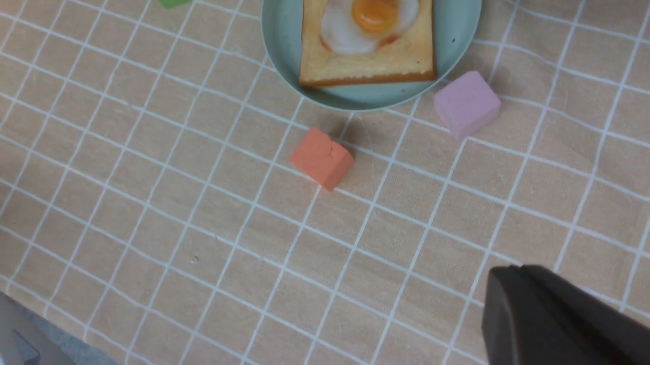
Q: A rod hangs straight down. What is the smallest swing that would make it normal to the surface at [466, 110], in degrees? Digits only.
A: 2
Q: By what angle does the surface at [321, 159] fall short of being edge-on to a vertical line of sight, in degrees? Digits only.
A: 87
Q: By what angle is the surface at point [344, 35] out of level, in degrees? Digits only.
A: 3
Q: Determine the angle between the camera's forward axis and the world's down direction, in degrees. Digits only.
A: 18
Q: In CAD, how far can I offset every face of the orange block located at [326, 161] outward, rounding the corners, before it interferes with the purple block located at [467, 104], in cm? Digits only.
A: 7.4
